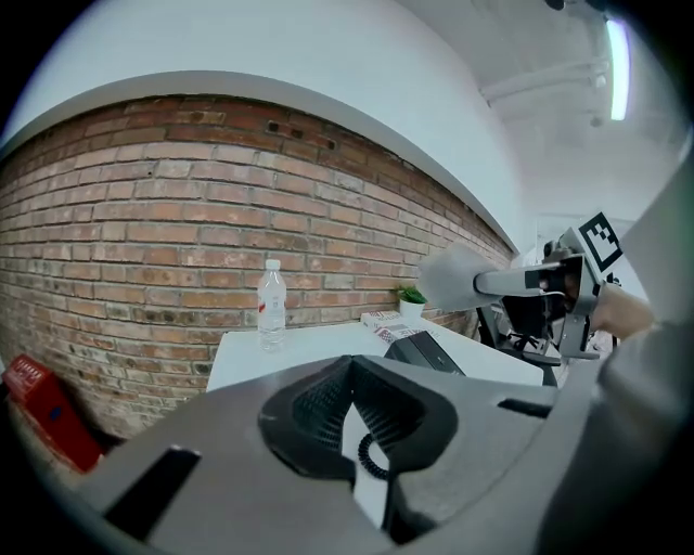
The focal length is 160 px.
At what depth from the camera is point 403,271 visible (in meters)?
0.717

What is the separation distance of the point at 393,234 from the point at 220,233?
60.3cm

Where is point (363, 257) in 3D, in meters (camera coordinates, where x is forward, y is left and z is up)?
(0.601, -0.057, 0.071)

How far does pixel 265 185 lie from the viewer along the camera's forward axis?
1.319 ft

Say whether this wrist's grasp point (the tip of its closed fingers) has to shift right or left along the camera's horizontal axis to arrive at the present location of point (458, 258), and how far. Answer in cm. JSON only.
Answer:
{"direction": "right", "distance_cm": 13.8}

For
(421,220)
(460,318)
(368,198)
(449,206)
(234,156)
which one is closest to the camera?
(234,156)

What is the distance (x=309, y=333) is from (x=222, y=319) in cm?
26.8

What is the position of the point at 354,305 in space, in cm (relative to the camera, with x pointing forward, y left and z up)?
(61.5, -2.1, -10.9)

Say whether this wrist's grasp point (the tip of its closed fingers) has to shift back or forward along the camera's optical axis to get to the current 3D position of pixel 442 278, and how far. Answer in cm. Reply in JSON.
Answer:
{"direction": "forward", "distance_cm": 9.4}

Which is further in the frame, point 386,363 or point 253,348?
point 253,348

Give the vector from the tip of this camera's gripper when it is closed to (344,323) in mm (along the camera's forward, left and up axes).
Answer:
(497, 24, -126)

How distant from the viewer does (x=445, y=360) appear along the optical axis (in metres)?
0.299

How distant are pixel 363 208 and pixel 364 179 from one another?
0.112 m

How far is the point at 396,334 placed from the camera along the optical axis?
48.3 cm

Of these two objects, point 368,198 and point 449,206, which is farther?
point 449,206

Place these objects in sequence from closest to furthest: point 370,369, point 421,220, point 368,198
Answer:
point 370,369 → point 368,198 → point 421,220

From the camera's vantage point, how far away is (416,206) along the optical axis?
0.697 meters

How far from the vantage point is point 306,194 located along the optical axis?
46.3 centimetres

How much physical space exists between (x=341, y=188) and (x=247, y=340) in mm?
552

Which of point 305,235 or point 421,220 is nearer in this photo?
point 305,235

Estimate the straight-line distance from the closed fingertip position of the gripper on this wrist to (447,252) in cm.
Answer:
18.2

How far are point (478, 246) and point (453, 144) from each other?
2.916 ft

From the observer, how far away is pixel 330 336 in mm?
500

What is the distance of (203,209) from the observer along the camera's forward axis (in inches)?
13.15

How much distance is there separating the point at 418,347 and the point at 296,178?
1.819ft

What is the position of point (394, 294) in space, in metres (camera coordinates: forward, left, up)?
(0.712, -0.203, -0.080)

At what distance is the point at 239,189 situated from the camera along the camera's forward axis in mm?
370
